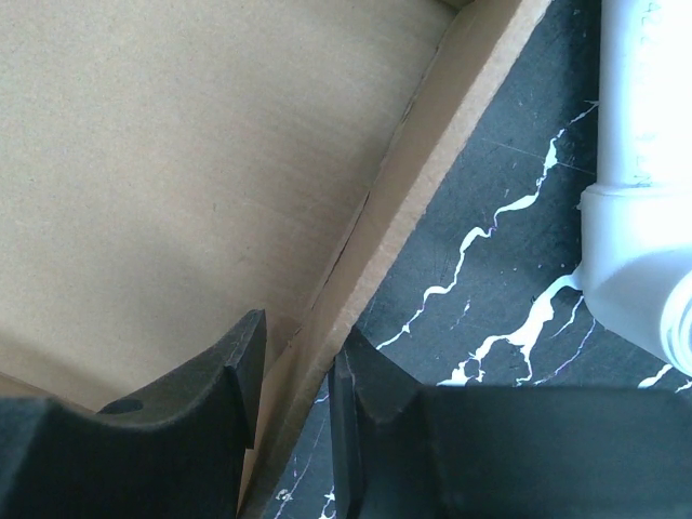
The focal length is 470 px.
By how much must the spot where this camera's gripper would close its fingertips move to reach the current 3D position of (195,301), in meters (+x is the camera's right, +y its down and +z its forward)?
(-0.036, -0.005, 0.012)

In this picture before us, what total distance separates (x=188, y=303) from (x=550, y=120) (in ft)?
0.44

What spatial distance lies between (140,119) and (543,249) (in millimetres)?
141

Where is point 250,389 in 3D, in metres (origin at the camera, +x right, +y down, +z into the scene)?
(-0.023, 0.031, 0.111)

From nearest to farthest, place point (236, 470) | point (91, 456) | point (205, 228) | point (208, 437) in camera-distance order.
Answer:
point (91, 456)
point (208, 437)
point (236, 470)
point (205, 228)

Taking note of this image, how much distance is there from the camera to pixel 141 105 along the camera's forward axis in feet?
0.47

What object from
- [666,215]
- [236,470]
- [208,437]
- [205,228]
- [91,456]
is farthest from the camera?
[205,228]

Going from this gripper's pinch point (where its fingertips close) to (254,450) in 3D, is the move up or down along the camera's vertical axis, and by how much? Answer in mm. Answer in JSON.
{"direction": "down", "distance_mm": 31}

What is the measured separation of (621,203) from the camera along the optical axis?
13.8cm

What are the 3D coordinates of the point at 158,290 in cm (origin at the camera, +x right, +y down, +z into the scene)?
(-6.5, 1.1, 15.8)

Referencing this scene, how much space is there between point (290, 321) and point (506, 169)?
3.51 inches

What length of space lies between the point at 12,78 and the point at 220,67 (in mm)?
65

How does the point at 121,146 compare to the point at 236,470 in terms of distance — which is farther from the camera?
the point at 121,146

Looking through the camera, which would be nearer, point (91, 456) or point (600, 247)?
point (91, 456)

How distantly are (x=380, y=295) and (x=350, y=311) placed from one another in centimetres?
6.3

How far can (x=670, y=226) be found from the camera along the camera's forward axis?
13.2 centimetres

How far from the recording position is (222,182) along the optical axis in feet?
0.50

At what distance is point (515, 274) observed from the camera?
167 mm

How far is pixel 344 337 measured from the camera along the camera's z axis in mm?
106

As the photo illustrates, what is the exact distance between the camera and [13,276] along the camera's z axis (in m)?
0.15

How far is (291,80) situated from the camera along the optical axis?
0.14 metres

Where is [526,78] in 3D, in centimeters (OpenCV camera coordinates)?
(5.7, -5.8, 15.2)

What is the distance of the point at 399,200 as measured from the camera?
0.10 meters

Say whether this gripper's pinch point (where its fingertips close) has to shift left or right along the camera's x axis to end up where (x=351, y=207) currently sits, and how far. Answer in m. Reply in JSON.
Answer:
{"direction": "right", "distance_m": 0.018}

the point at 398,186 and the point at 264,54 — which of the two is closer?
the point at 398,186

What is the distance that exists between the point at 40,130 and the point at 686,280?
18.9cm

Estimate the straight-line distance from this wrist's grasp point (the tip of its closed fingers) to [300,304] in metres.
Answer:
0.01
